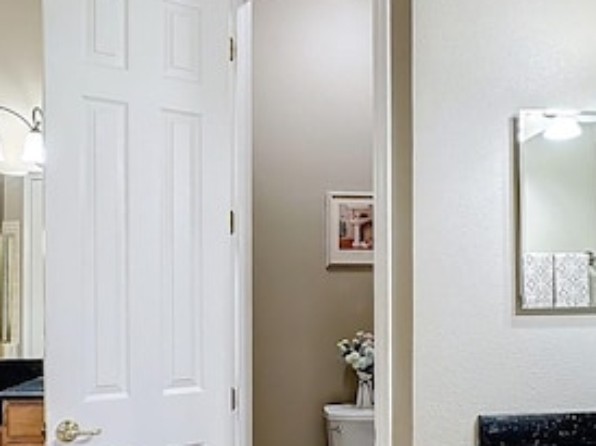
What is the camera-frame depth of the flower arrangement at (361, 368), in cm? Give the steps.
Opposite edges: (358, 330), (358, 406)
Physical size across the view ≈ 36.0 cm
Size in the image = 406 - 330 = 76 px
Focal length ≈ 700 px
Distance = focal length × physical size / size in the image = 700 × 36.0 / 76 = 331.6 cm
